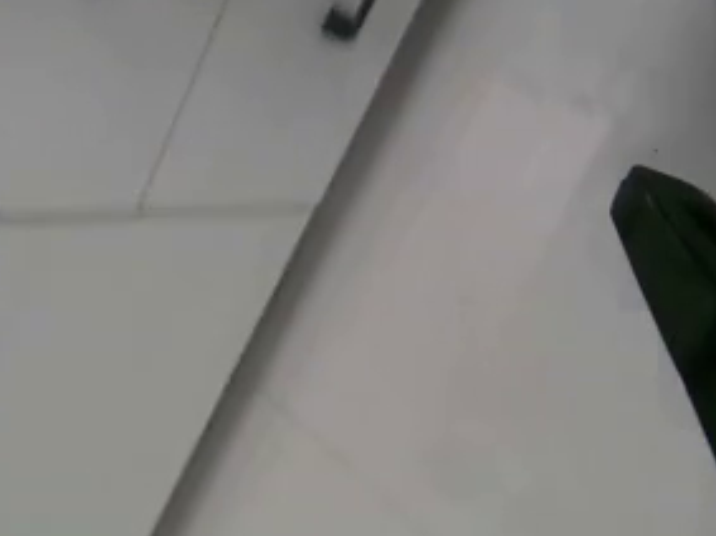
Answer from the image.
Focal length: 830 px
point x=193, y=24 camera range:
0.402m.
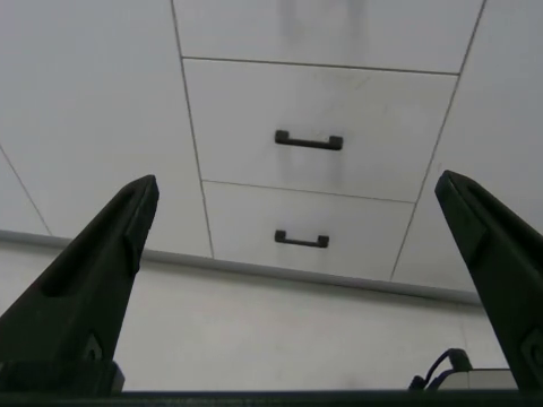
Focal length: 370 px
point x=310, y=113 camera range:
0.538m.
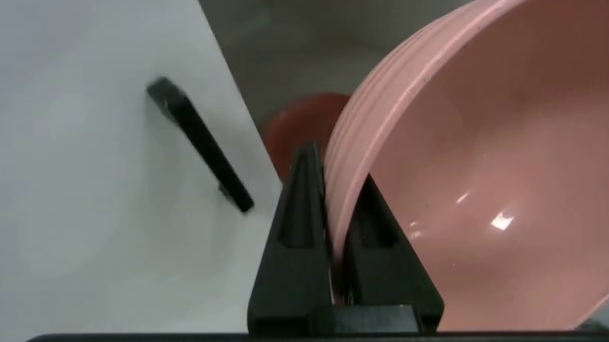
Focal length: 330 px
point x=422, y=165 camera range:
0.157m.
